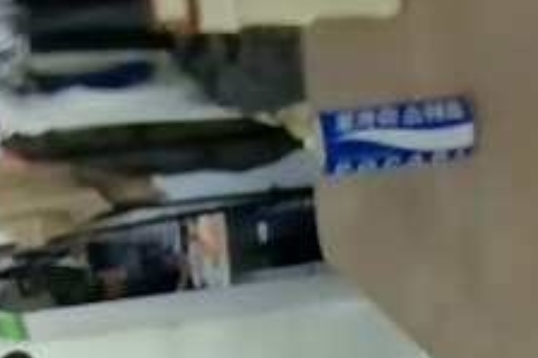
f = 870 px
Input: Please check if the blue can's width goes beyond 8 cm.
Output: nope
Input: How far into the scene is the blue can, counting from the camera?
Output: 66.2 cm
